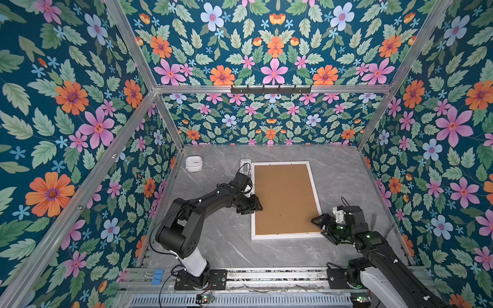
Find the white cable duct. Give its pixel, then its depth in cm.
(246, 300), 71.0 cm
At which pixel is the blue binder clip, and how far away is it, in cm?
(156, 279), 75.6 cm
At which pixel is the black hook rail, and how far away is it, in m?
(295, 91), 0.935 m
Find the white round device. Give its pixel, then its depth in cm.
(193, 163), 108.9 cm
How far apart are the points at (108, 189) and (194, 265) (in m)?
0.443
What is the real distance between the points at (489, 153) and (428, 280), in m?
0.543
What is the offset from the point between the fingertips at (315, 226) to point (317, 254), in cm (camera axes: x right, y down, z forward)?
0.2, 11.5, -1.8
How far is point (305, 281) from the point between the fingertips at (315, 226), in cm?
21.9
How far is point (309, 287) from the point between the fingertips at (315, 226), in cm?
23.4
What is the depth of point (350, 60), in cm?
84.8
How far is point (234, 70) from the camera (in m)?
0.888
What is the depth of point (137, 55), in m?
0.810
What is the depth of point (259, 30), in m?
0.762
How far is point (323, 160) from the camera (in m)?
1.150
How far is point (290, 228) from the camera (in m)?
0.857
